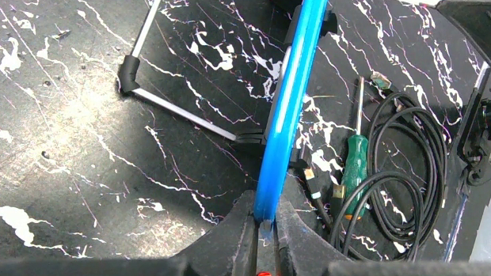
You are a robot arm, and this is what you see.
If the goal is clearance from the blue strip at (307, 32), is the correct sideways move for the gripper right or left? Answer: Left.
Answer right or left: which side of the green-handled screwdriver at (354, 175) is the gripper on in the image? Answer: Left.
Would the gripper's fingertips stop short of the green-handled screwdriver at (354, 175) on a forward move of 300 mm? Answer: No.
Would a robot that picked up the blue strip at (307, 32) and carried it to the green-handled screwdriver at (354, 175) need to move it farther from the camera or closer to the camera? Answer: Farther.
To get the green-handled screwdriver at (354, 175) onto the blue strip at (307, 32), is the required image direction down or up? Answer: Up.
